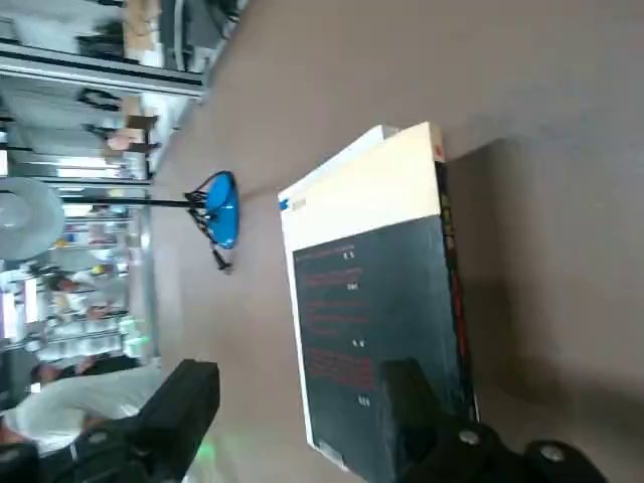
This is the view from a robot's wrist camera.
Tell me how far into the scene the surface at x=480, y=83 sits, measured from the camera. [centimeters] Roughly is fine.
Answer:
23 cm
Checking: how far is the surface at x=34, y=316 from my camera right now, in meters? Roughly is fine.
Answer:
2.86 m
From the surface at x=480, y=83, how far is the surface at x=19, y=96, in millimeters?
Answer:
5884 mm
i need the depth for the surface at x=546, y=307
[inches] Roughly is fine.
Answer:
8 in
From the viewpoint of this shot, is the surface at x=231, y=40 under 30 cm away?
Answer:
no
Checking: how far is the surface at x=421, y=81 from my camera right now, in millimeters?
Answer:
275 mm
